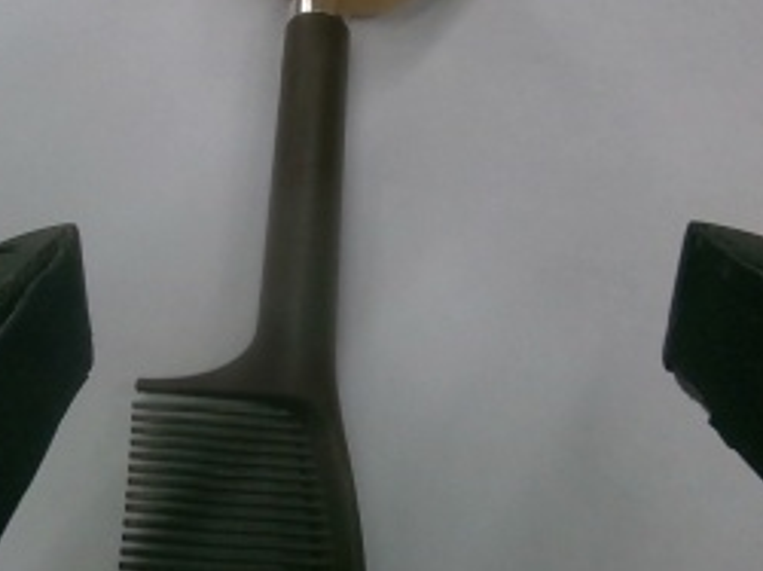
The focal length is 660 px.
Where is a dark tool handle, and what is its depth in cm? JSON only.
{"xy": [291, 346], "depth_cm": 14.9}
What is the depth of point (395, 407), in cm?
15.9
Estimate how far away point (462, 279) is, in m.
0.176
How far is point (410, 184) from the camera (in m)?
0.187
